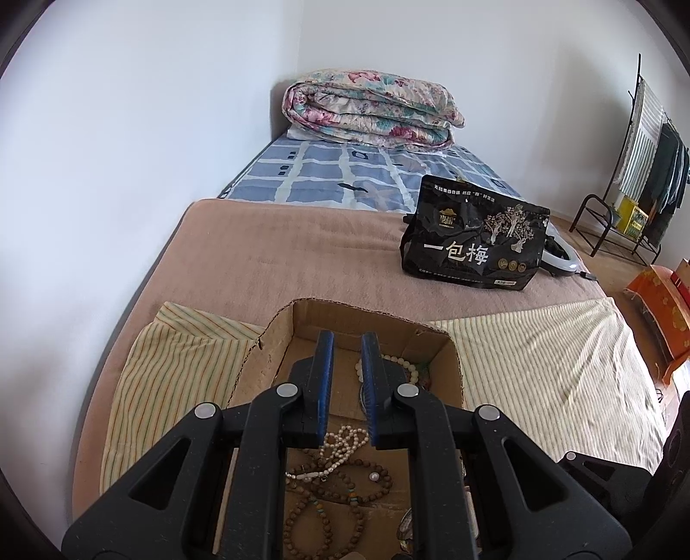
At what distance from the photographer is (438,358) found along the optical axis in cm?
24.9

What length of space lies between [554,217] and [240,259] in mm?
2305

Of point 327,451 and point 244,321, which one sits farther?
point 244,321

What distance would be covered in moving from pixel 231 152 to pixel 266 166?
140 millimetres

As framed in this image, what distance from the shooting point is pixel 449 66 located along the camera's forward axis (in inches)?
42.76

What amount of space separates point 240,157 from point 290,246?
0.444 meters

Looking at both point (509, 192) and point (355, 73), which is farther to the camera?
point (509, 192)

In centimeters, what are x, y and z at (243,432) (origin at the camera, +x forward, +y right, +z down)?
(6.0, -2.8, 4.4)

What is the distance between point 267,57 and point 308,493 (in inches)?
41.89

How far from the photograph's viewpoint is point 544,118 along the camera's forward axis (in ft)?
3.934

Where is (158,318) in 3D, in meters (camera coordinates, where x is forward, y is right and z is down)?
(0.263, -0.228, 0.057)

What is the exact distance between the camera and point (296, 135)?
3.095 feet

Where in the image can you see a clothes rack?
[638, 172]

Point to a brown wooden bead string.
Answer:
(328,508)

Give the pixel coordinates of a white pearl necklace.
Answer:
(345, 444)

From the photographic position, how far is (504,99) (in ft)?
3.852

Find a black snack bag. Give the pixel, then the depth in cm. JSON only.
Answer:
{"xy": [475, 246], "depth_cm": 36.6}

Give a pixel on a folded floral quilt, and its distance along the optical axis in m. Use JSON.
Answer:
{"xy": [371, 112], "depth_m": 0.907}

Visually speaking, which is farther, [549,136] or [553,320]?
[549,136]

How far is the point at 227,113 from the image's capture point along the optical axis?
1.697 ft

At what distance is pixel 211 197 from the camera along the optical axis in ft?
1.743

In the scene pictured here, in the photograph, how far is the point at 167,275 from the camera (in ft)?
1.057
